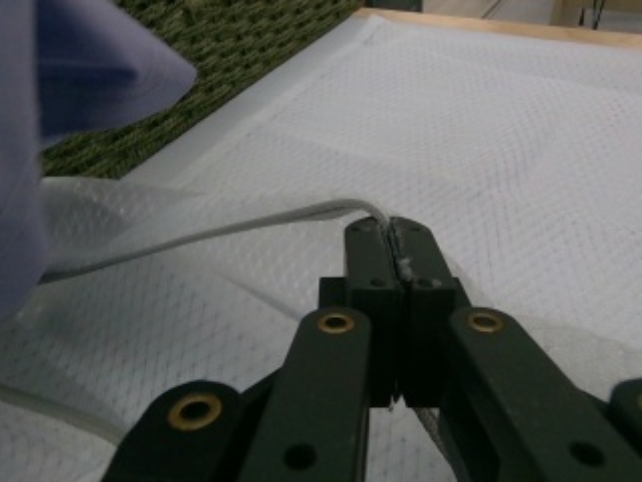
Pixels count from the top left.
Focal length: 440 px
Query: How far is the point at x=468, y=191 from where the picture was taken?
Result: It's about 0.234 m away.
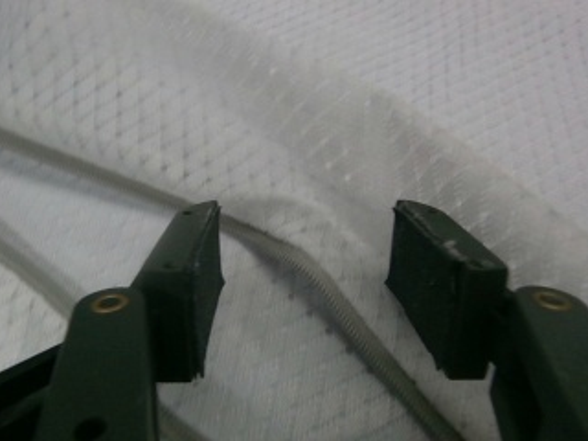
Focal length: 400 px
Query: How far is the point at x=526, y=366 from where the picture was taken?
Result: It's about 0.061 m away.
